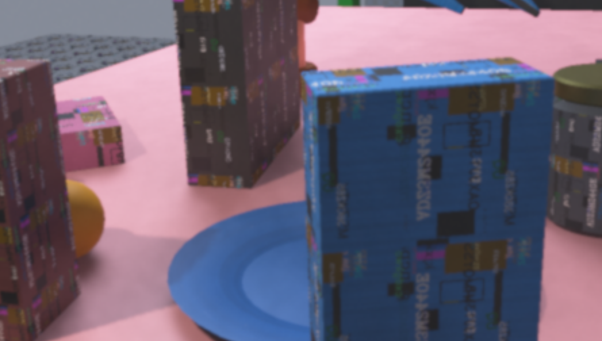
**Question:** is point (x=96, y=211) nearer to camera compared to the box @ (x=233, y=3)
Reply YES or NO.
**Answer:** YES

**Question:** Find the distance between point (x=445, y=152) and the camera. (Unit: inches) A rough figure will do.
**Answer:** 12 inches

**Question:** How far is point (x=379, y=94) from me, looking through this camera in inches? A rough figure will do.
**Answer:** 11 inches

**Question:** Are the camera and point (x=271, y=298) separated by more than 42 inches? Reply YES or NO.
**Answer:** NO

